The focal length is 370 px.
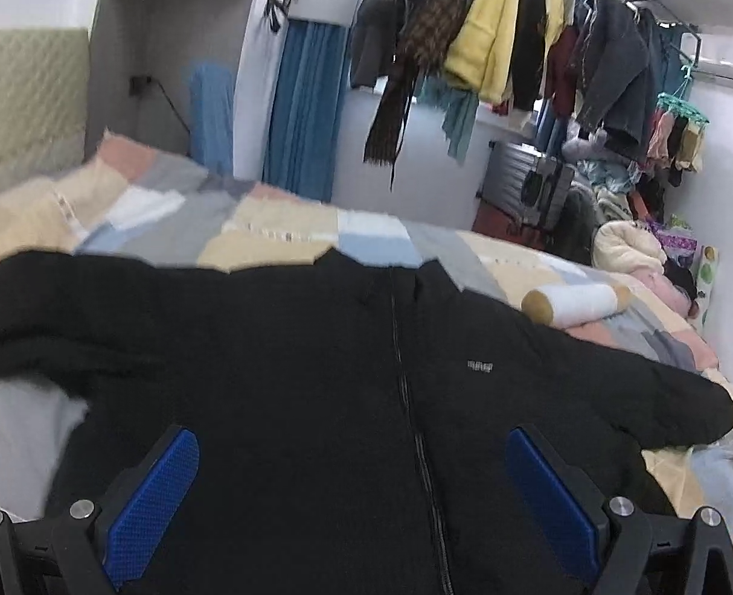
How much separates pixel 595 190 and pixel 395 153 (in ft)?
4.166

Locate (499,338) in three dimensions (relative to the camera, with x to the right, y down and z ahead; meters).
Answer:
(0.182, 0.055, 0.483)

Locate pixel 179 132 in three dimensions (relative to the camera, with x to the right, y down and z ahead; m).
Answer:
(-0.750, -0.686, 1.273)

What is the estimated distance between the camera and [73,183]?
582 millimetres

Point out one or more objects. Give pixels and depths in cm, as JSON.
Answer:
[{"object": "zipper", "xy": [407, 381], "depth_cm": 38.3}, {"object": "black zip-up jacket", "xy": [299, 357], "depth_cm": 37.5}, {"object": "patchwork bedspread", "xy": [166, 218], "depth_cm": 69.5}]

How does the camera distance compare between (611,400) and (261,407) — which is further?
(611,400)

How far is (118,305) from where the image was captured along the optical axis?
341 millimetres

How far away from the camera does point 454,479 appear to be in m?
0.265

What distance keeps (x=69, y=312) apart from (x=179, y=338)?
0.135 m

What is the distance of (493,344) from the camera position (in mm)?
474

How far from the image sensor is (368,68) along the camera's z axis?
4.726ft

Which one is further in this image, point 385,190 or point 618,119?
point 385,190

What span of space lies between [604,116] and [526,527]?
5.602 feet

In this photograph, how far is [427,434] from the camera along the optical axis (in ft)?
1.029

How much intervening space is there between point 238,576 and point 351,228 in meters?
0.750

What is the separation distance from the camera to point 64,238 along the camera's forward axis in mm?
516

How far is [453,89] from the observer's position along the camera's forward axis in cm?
158.8

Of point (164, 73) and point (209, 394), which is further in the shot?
point (164, 73)
